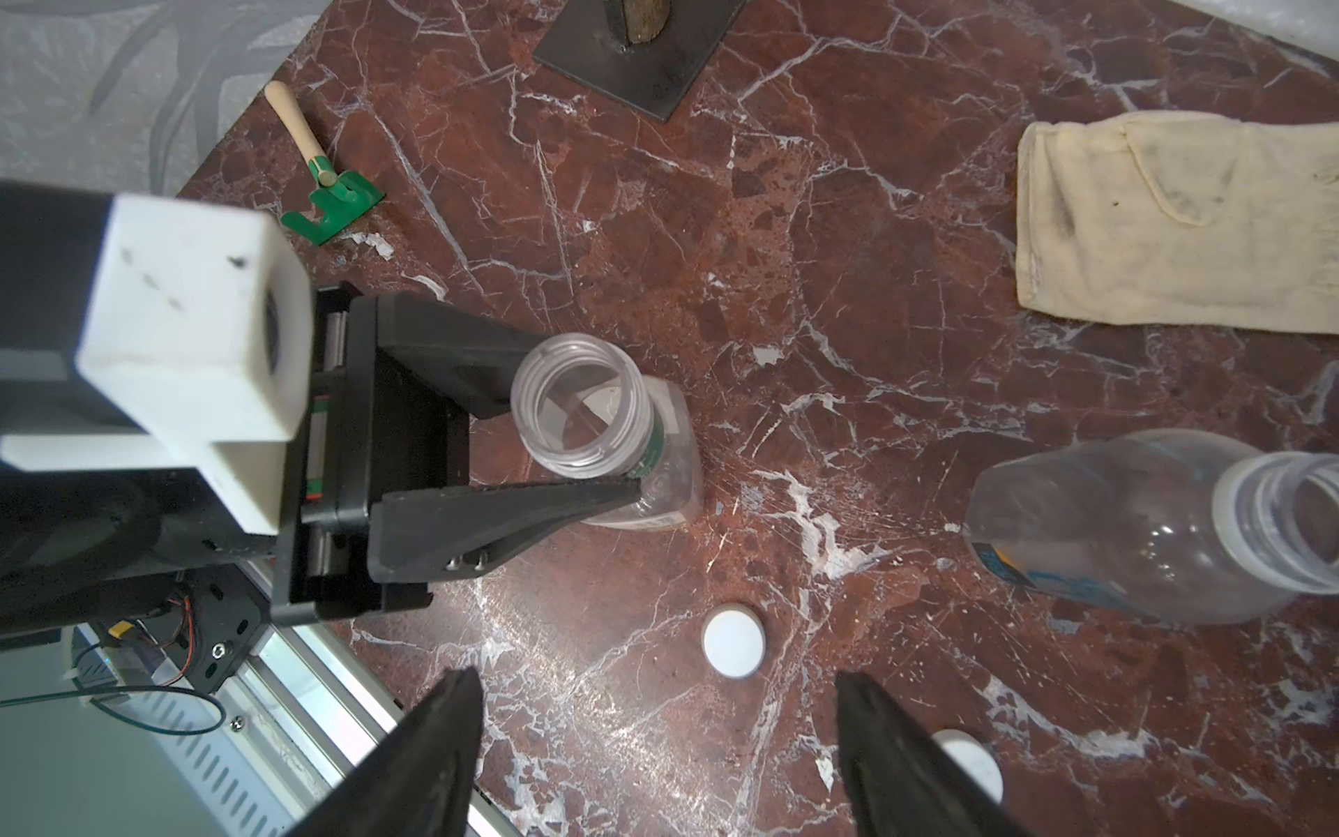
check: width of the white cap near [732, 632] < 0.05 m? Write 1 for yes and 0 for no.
1

